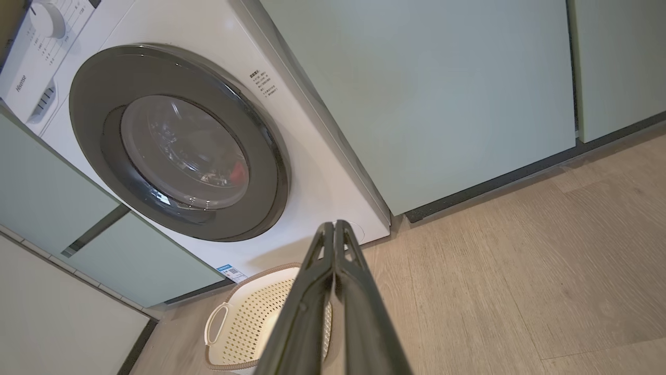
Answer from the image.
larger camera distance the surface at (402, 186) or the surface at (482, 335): The surface at (402, 186).
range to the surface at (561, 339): 0.37 m.
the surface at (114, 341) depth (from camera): 1.02 m.
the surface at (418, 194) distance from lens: 0.61 m.
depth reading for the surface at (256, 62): 0.44 m.
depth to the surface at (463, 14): 0.39 m.
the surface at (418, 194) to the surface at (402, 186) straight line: 0.05 m.
